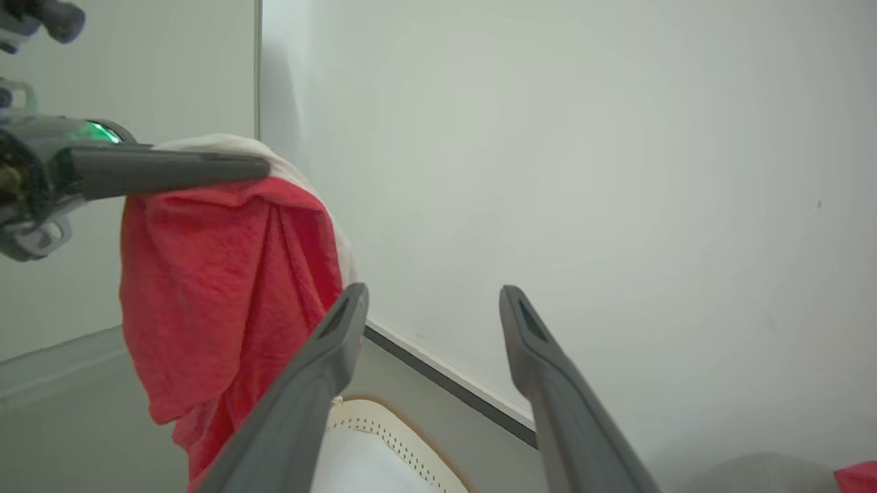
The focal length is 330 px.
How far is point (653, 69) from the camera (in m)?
0.446
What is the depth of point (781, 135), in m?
0.380
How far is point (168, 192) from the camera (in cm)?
14.7
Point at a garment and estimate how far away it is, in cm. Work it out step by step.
Position in the image: (238, 271)
Edge pixels: (136, 368), (292, 166)
Size in pixels = sqrt((292 - 136)^2 + (368 - 166)^2) = 255 px
Physical size: about 13.8 cm
Distance = focal length * physical size / size in pixels = 330 * 13.8 / 255 = 17.9 cm
